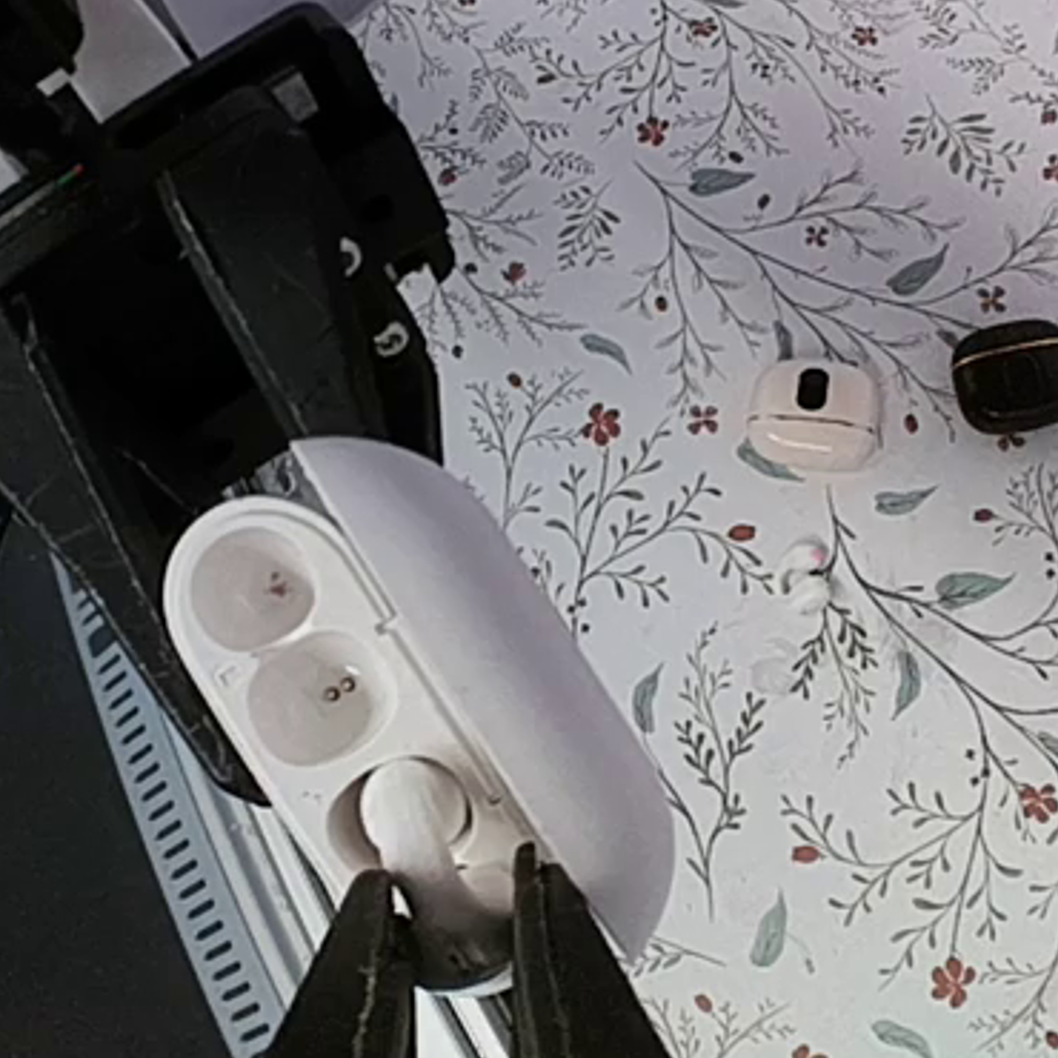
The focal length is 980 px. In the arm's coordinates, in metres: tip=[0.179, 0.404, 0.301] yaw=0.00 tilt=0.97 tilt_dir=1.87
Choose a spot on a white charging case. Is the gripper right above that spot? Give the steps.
White charging case: at (364, 633)
Where the gripper would land: (459, 905)
Gap right in the image ≈ -0.008 m
Gap up in the image ≈ 0.030 m
Image right, in the arm's axes = (cos(yaw), sin(yaw)) = (cos(0.00), sin(0.00)) = (1.000, 0.000)
Image up, in the arm's axes = (-sin(yaw), cos(yaw)) = (0.000, 1.000)
Move = gap right × image right + gap up × image up = -0.008 × (1.000, 0.000) + 0.030 × (0.000, 1.000) = (-0.008, 0.030) m
New position = tip + move = (0.179, 0.404) + (-0.008, 0.030) = (0.171, 0.434) m
Length of the move = √((-0.008)² + 0.030²) = 0.031 m
Lined up (within 0.02 m)? 0.031 ≥ 0.02, so no
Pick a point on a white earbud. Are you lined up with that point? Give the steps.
White earbud: at (416, 804)
Where the gripper would land: (459, 905)
Gap right in the image ≈ -0.003 m
Gap up in the image ≈ 0.011 m
Image right, in the arm's axes = (cos(yaw), sin(yaw)) = (cos(0.00), sin(0.00)) = (1.000, 0.000)
Image up, in the arm's axes = (-sin(yaw), cos(yaw)) = (0.000, 1.000)
Move = gap right × image right + gap up × image up = -0.003 × (1.000, 0.000) + 0.011 × (0.000, 1.000) = (-0.003, 0.011) m
New position = tip + move = (0.179, 0.404) + (-0.003, 0.011) = (0.176, 0.415) m
Length of the move = √((-0.003)² + 0.011²) = 0.011 m
Lined up (within 0.02 m)? 0.011 < 0.02, so yes
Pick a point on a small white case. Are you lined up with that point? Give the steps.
Small white case: at (816, 413)
Where the gripper would land: (459, 905)
Gap right in the image ≈ 0.041 m
Gap up in the image ≈ 0.166 m
Image right, in the arm's axes = (cos(yaw), sin(yaw)) = (cos(0.00), sin(0.00)) = (1.000, 0.000)
Image up, in the arm's axes = (-sin(yaw), cos(yaw)) = (0.000, 1.000)
Move = gap right × image right + gap up × image up = 0.041 × (1.000, 0.000) + 0.166 × (0.000, 1.000) = (0.041, 0.166) m
New position = tip + move = (0.179, 0.404) + (0.041, 0.166) = (0.220, 0.570) m
Length of the move = √(0.041² + 0.166²) = 0.171 m
Lined up (within 0.02 m)? 0.171 ≥ 0.02, so no
